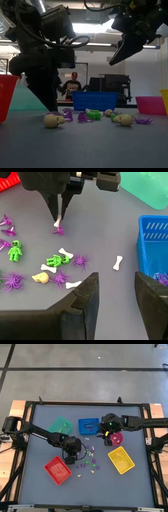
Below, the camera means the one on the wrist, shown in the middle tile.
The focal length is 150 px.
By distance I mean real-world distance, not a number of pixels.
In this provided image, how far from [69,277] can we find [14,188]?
0.215 meters

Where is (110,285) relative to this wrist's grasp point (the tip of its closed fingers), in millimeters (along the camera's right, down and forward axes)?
(20, 28, 131)

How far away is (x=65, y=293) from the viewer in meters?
0.237

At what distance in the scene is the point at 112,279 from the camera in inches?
9.51

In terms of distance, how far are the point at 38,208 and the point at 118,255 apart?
6.87 inches

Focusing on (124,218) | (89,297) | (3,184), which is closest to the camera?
(89,297)

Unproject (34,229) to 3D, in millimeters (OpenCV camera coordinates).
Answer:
(-87, -48, 282)

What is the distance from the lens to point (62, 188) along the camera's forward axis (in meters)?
0.174

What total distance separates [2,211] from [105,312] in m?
0.256

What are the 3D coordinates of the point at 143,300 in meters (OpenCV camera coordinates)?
(0.034, 0.026, 0.085)

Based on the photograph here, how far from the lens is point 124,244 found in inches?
10.31

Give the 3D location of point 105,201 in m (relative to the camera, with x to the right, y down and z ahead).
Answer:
(0.044, -0.109, 0.299)

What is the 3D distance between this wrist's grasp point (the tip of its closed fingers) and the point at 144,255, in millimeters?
106

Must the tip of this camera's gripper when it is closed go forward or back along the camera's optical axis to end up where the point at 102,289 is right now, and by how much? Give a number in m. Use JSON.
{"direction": "forward", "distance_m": 0.129}

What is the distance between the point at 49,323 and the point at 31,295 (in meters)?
0.219

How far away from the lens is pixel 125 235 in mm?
269

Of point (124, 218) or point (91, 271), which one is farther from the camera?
point (124, 218)

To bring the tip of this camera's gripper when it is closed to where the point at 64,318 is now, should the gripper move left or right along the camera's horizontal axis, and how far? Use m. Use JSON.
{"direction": "left", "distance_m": 0.028}

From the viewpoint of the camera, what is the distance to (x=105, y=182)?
0.201 m

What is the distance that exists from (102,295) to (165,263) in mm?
118

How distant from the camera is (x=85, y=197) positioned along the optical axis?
0.995ft

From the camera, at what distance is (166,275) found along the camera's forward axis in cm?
23.5

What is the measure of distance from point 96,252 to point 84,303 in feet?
0.650

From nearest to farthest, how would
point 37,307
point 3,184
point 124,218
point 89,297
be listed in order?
point 89,297 → point 37,307 → point 124,218 → point 3,184

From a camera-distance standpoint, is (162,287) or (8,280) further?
(8,280)

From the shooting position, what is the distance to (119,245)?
262 mm
